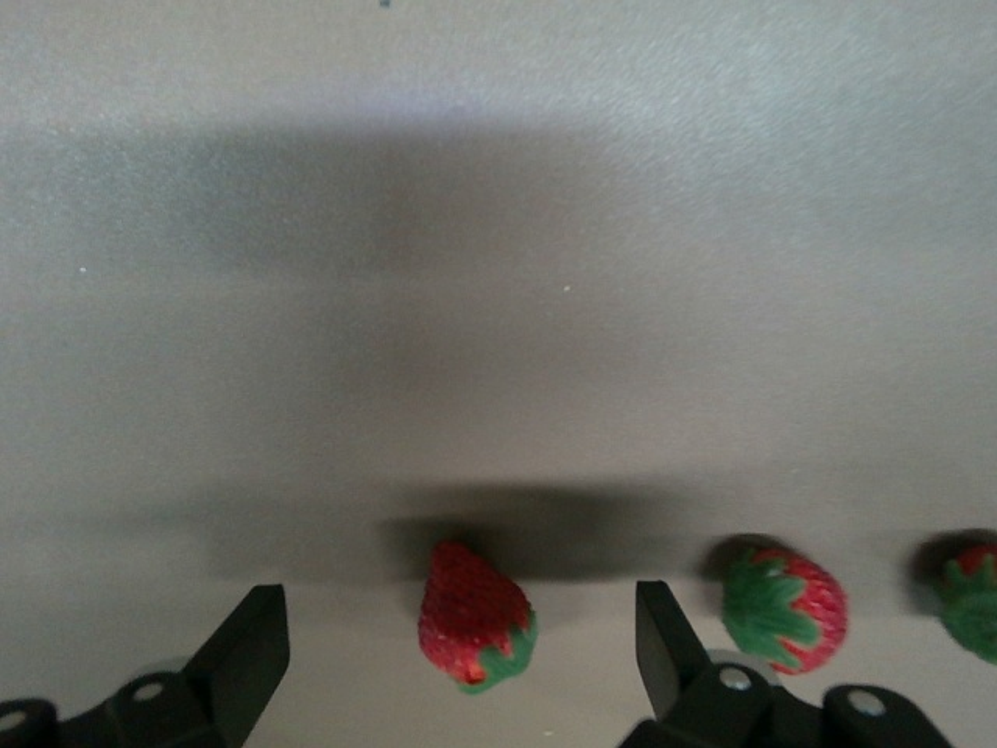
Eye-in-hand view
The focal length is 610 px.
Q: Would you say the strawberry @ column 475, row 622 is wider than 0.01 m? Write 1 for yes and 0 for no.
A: 1
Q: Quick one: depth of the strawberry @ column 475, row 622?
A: 0.152 m
